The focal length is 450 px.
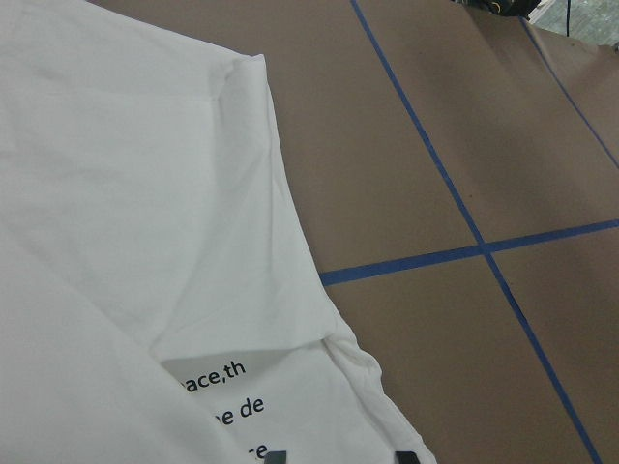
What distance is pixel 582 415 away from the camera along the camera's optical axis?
0.37 metres

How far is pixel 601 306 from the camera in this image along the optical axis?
45.9 centimetres

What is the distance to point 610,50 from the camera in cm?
98.7

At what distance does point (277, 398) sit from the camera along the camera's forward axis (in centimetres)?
25.5

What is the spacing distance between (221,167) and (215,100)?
0.221 ft

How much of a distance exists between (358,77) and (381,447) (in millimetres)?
349

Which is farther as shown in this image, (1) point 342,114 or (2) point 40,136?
(1) point 342,114

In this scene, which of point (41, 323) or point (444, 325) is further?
point (444, 325)

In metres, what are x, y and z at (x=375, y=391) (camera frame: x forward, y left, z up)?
(0.278, -0.041, -0.097)

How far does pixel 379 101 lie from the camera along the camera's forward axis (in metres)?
0.46

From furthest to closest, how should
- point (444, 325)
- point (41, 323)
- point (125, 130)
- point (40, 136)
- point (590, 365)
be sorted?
point (590, 365) > point (444, 325) > point (125, 130) > point (40, 136) > point (41, 323)

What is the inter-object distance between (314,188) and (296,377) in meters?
0.15

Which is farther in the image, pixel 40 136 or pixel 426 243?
pixel 426 243

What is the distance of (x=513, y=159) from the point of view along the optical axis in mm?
529

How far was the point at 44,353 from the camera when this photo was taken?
0.21 metres

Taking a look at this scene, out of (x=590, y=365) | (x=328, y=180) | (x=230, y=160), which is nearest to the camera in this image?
(x=230, y=160)

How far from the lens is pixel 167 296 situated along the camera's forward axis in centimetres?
25.2

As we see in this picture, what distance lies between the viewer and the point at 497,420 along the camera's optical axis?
0.32 meters

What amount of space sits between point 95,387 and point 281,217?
15.7 cm

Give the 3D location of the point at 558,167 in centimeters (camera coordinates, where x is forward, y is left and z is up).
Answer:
(57.4, -31.7, 8.6)

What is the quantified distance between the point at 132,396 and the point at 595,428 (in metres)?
0.36

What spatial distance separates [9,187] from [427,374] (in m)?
0.28

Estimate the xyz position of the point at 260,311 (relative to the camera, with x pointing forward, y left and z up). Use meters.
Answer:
(0.269, 0.030, -0.046)
